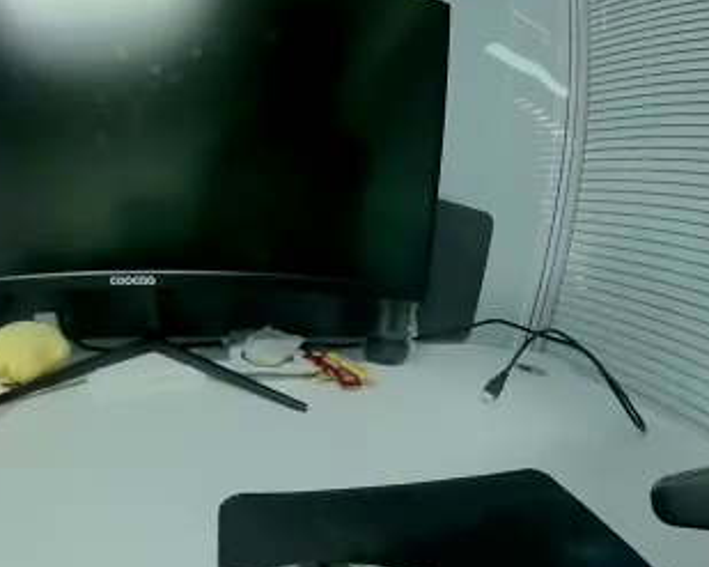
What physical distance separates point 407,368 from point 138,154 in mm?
406

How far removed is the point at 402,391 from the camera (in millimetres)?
392

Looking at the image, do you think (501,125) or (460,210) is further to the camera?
(501,125)

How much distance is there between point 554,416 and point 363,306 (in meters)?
0.318

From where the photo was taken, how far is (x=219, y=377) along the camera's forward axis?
1.118 ft

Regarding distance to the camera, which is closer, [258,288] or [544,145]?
[258,288]

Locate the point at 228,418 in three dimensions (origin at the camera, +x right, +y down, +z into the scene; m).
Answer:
(-0.111, 0.114, 0.271)

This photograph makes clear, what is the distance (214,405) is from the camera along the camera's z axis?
11.41 inches

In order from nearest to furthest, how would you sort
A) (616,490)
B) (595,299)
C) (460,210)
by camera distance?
(616,490), (460,210), (595,299)

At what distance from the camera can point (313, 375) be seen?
0.397 metres

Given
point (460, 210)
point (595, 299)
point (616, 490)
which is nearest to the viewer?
point (616, 490)

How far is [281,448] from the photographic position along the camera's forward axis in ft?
0.784

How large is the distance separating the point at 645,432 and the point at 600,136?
0.623 meters

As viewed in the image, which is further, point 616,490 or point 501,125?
point 501,125

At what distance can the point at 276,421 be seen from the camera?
279 mm

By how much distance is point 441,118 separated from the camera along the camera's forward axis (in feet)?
1.273

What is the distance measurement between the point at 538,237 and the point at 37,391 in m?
0.902

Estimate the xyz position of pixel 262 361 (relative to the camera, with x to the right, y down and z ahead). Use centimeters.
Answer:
(-10.2, 8.4, 37.0)

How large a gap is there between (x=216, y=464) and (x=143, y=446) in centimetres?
6.3

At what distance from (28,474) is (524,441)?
0.434 metres

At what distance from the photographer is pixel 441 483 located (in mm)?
221

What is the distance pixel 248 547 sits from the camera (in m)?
0.136

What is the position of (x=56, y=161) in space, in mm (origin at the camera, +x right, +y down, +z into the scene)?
(-266, -133, 267)
